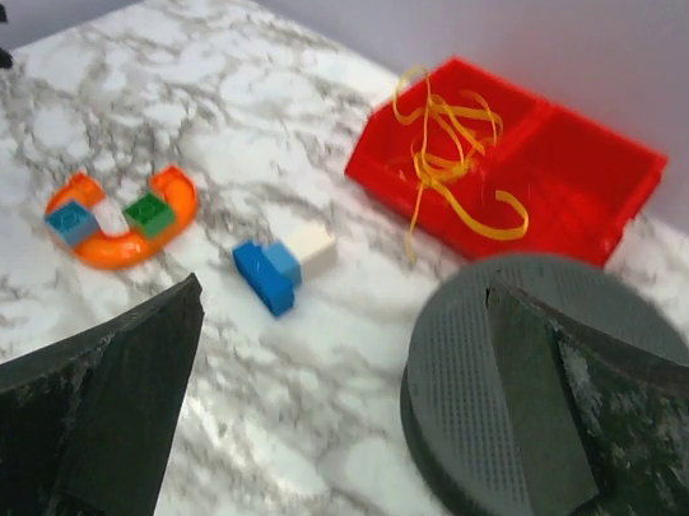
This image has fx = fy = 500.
1. After turning the printed photo 180 degrees, which side of the black perforated spool is the blue brick located at (x=73, y=223) on, right or left?
A: left
B: right
B
2. Which side of the black perforated spool would you tap to send it toward the middle of the picture, right or left?
A: right
B: left
A
3. In OpenGL-style texture coordinates with v = 0 at the bottom of the image, which has the smaller v, the blue brick located at (x=73, y=223) or the black perforated spool?
A: the black perforated spool
B: the blue brick
A
